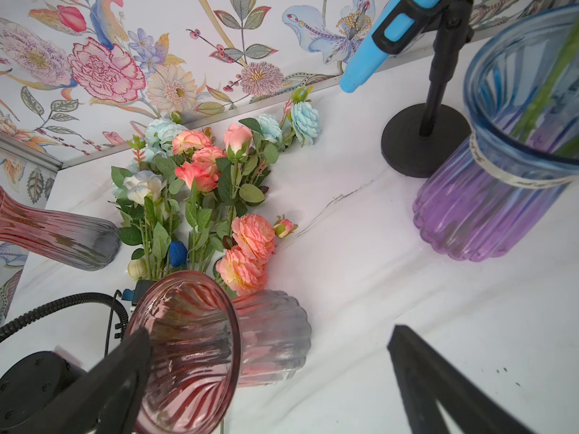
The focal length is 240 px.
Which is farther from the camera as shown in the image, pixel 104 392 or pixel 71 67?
pixel 71 67

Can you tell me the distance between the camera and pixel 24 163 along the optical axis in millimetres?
654

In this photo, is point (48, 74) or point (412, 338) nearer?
point (412, 338)

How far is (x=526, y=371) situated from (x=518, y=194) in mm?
191

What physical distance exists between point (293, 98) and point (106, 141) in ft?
1.86

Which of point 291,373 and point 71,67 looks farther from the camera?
point 71,67

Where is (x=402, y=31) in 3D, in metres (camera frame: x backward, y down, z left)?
(-0.231, -0.162, -0.105)

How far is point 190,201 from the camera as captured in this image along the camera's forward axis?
0.41 meters

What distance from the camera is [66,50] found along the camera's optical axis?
39.9 cm

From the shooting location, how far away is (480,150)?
0.577 ft

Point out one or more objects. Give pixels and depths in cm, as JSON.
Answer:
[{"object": "purple-and-blue vase", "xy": [476, 217], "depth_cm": 25.1}]

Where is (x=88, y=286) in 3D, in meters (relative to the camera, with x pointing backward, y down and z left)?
(-0.497, 0.141, 0.440)

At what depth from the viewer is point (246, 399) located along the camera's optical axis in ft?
1.11

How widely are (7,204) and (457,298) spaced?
2.095ft

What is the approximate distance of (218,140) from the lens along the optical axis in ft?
1.65

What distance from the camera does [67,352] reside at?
45.8 centimetres

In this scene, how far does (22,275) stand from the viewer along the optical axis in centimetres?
58.3

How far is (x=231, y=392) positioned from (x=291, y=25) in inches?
18.37
